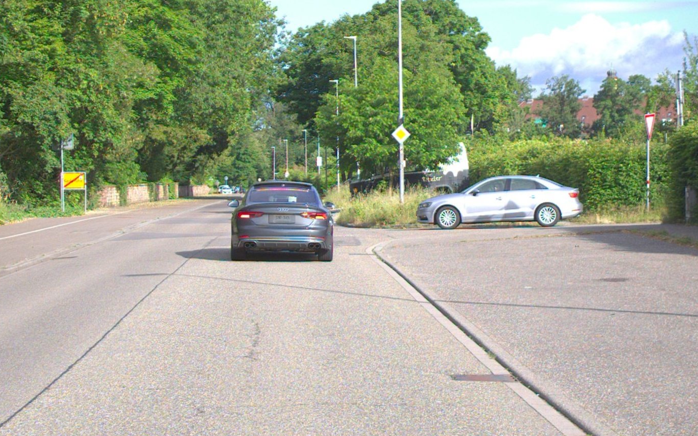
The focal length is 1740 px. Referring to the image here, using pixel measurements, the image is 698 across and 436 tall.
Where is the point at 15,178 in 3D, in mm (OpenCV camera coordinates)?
(-12496, -1469, 65049)

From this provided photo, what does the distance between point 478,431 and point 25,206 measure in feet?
183

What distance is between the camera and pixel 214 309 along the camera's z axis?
68.0 feet

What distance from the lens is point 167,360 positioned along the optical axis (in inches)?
599

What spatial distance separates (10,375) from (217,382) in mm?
2000

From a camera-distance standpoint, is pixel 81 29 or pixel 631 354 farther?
pixel 81 29

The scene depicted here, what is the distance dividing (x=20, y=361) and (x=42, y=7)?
2126 inches

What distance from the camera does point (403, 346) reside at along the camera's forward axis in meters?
16.6

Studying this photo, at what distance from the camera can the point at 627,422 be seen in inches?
447

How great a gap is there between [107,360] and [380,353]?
254 centimetres

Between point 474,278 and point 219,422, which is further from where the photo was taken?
point 474,278

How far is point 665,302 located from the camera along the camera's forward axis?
20.4 meters

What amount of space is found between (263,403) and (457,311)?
8546 mm

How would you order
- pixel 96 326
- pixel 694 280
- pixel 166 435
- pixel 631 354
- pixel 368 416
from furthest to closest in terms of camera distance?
pixel 694 280 > pixel 96 326 > pixel 631 354 > pixel 368 416 > pixel 166 435

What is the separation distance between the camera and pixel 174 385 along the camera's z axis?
43.9 feet

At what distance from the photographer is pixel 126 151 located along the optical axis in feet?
251

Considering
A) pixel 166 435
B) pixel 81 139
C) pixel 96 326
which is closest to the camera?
pixel 166 435

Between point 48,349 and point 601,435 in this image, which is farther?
point 48,349

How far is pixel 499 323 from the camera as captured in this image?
1900 centimetres

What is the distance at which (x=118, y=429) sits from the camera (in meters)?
10.9

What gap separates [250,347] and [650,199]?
3386 cm

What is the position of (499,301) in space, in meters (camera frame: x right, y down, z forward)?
(1.88, 1.04, 21.82)

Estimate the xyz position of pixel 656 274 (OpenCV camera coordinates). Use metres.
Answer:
(4.46, 0.81, 25.31)
